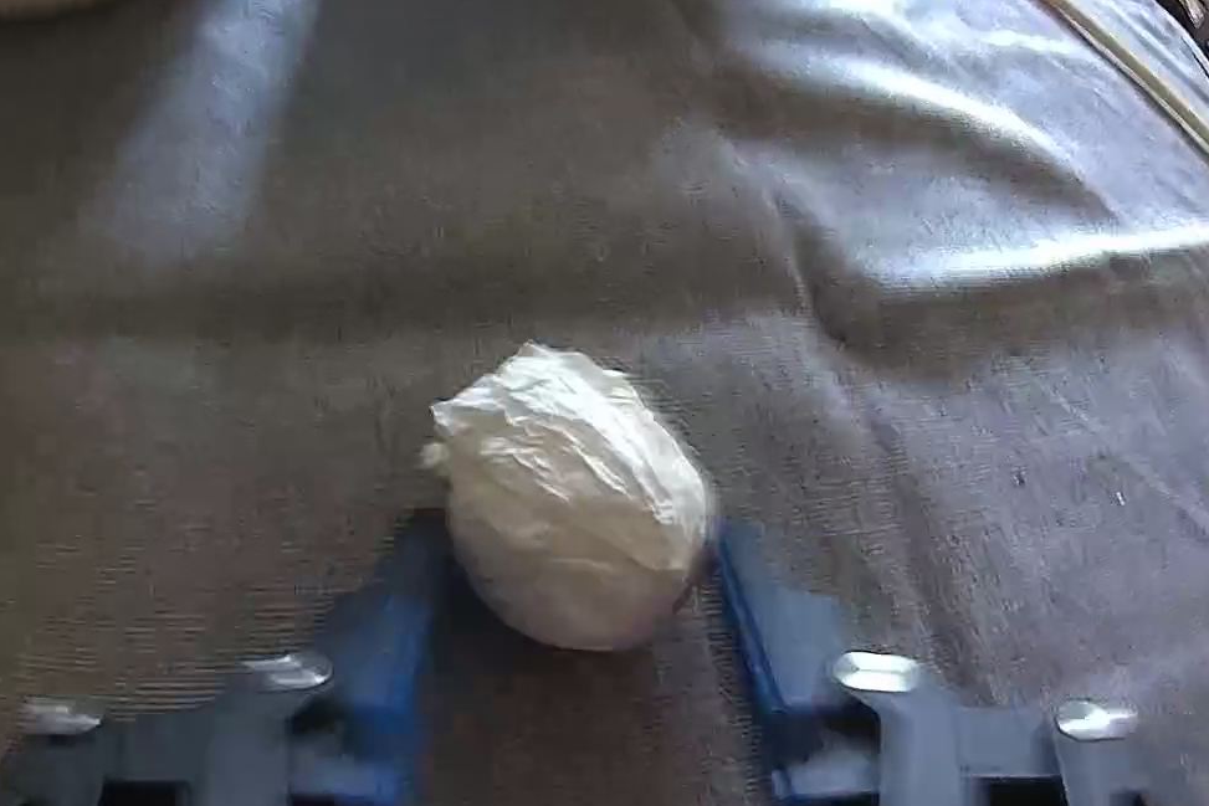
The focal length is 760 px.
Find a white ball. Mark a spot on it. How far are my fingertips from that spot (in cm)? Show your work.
Where the fingertips would meet: at (569, 533), depth ≈ 13.1 cm
White ball: at (575, 499), depth ≈ 10.6 cm
Ahead = object depth - fingertip depth = 10.6 - 13.1 = -2.5 cm
Right of the fingertips ≈ 0.1 cm
Down from the fingertips ≈ -1.1 cm
Straight-line distance = √(ahead² + right² + down²) = √((-2.5)² + 0.1² + (-1.1)²) = 2.7 cm
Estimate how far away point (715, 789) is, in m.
0.12
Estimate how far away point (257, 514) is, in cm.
12.3
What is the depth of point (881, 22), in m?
0.24
